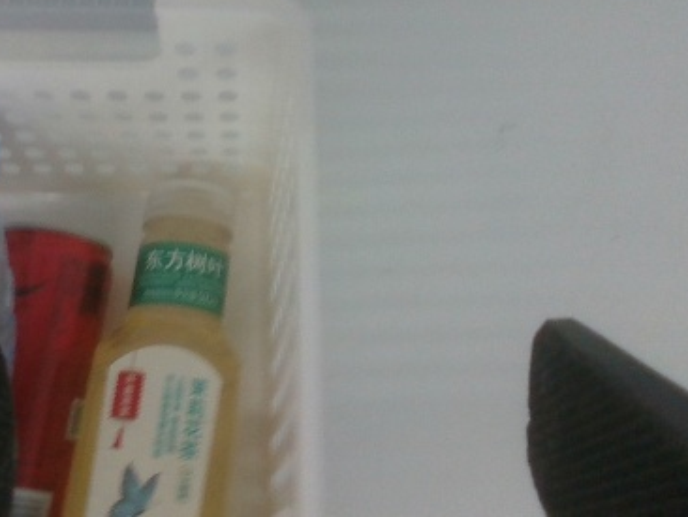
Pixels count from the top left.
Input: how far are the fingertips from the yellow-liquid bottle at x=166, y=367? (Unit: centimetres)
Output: 19.9 cm
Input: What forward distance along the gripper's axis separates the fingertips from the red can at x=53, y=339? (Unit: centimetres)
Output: 18.8 cm
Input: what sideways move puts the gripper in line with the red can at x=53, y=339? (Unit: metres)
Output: left 0.081 m
